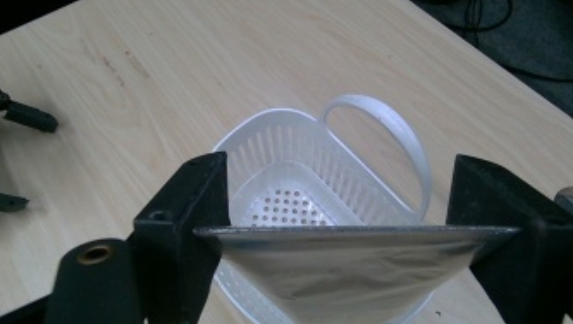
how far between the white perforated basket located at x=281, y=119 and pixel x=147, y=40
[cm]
The vector from the white perforated basket located at x=281, y=119 to pixel x=147, y=40 has a length of 25.7 centimetres.
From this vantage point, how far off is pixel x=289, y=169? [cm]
From the viewpoint of this photo, pixel x=289, y=169 is 33.4 centimetres away.
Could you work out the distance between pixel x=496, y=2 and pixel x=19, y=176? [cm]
In the real scene, pixel x=496, y=2 and pixel x=19, y=176 are separated by 159.3 centimetres, point to point.
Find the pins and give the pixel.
I can't tell, because I don't see any pins.
